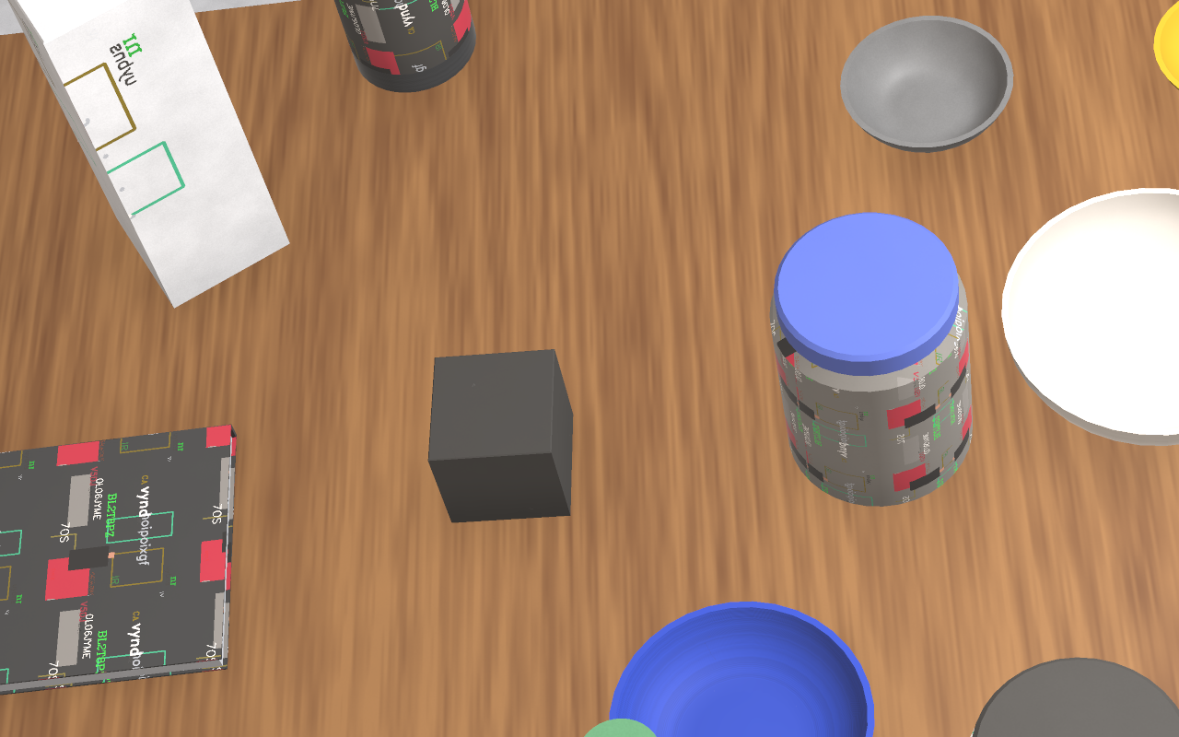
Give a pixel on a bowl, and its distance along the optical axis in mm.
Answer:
(927, 83), 1295 mm

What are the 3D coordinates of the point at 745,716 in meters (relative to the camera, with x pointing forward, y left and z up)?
(1.109, -0.069, -0.154)

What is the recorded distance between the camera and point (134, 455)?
1230 mm

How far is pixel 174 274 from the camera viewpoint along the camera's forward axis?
1273 mm

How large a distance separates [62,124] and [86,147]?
5.44 inches

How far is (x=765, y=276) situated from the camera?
4.090ft

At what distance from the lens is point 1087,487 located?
1.153 meters

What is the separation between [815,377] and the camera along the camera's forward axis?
1084 millimetres

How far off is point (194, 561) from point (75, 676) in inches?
3.02

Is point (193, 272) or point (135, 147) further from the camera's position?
point (193, 272)

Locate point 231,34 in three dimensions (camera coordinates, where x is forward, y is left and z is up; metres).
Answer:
(1.394, 0.199, 0.186)

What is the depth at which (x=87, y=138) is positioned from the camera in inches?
46.94

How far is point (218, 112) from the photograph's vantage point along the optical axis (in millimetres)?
1210

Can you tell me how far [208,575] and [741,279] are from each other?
0.982 feet

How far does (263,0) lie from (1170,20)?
4.168 feet

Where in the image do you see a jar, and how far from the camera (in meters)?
(873,358), 1.064 meters

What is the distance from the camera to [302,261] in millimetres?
1296

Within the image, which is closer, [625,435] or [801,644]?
[801,644]
